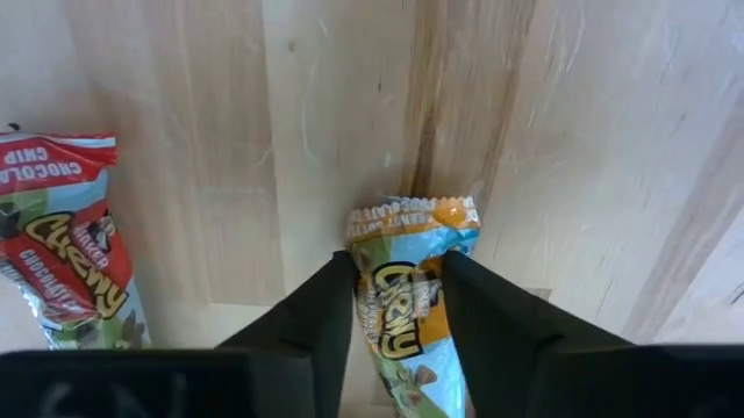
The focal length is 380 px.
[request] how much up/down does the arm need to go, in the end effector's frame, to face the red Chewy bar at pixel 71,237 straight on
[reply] Up by 1.6 centimeters.
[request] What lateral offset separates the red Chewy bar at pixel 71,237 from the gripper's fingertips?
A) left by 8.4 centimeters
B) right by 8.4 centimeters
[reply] A
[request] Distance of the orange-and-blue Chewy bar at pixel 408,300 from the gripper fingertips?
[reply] 1.2 centimeters.
